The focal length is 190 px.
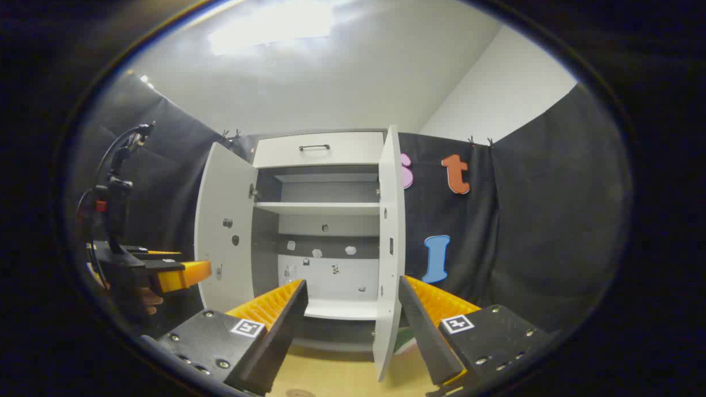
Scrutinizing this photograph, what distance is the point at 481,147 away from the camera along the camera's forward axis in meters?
1.093

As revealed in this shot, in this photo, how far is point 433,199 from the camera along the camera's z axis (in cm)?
98.6

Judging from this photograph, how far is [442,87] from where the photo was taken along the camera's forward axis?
183.5 centimetres

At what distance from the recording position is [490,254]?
2.893 feet

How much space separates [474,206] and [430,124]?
2.160m

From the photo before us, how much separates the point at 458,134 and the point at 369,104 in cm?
131.5

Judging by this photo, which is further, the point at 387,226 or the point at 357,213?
the point at 357,213

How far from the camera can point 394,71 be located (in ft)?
5.487

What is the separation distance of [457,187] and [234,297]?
127.2cm

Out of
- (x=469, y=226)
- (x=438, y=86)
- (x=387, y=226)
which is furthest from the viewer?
(x=438, y=86)

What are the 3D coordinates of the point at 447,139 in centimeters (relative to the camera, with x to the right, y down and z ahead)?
(67.6, -48.5, 111.8)

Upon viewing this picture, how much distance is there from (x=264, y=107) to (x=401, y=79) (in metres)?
1.895

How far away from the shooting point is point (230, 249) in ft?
1.496

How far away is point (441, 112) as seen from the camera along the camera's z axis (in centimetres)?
218.6

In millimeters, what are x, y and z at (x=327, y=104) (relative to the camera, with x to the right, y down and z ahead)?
(-352, -1491, 2234)

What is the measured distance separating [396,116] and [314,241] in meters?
2.590

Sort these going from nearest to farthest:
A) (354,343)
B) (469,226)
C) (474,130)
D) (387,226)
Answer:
(387,226)
(354,343)
(469,226)
(474,130)

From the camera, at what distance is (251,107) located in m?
2.001

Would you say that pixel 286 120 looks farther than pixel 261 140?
Yes

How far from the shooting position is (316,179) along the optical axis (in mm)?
844

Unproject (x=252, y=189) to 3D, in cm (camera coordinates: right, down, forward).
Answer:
(-37.0, -4.1, 60.5)

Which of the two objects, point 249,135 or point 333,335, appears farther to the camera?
point 249,135

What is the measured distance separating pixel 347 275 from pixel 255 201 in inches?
22.14
